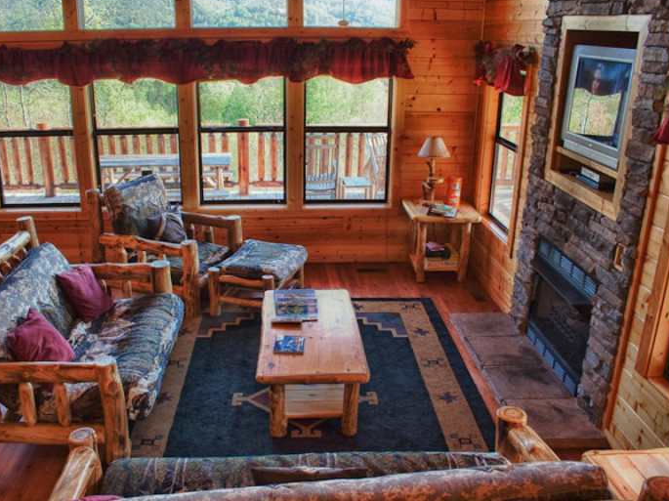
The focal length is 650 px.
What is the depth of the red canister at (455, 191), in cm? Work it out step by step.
Edges: (455, 175), (452, 206)
True span ≈ 26.8 cm
Span in pixels = √((455 − 452)² + (206 − 175)²) = 31 px
Distance from the camera = focal length × true span / span in pixels = 650 × 26.8 / 31 = 561.9 cm
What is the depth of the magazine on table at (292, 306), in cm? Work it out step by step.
Edges: (274, 306), (318, 306)
True span ≈ 27.8 cm
Span in pixels = 318 − 274 = 44 px
Distance from the camera = focal length × true span / span in pixels = 650 × 27.8 / 44 = 410.7 cm
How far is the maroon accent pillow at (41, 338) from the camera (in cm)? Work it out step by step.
Edges: (7, 344), (70, 344)
True span ≈ 30.9 cm
Span in pixels = 70 − 7 = 63 px
Distance from the camera = focal length × true span / span in pixels = 650 × 30.9 / 63 = 318.8 cm
